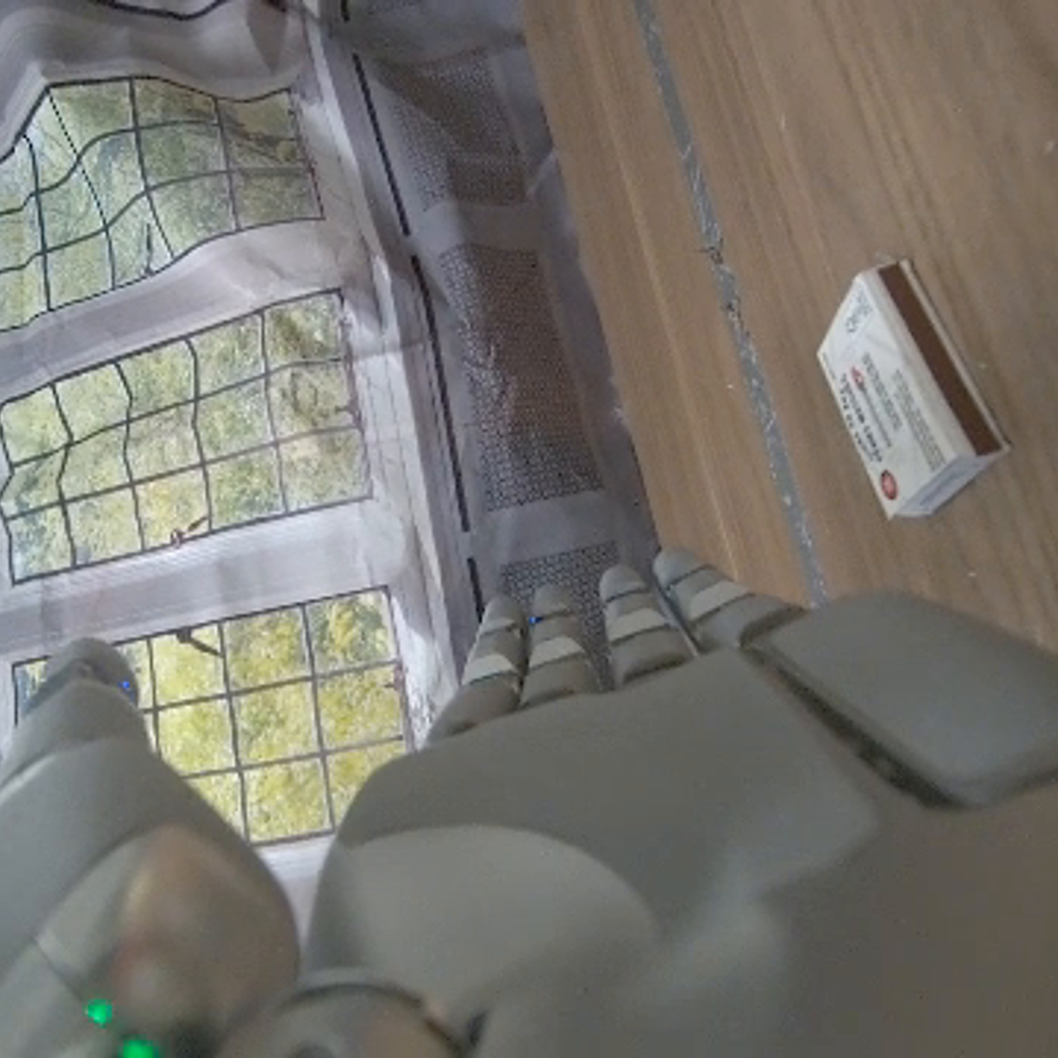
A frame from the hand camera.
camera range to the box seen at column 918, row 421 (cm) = 16.0
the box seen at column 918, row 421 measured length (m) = 0.055
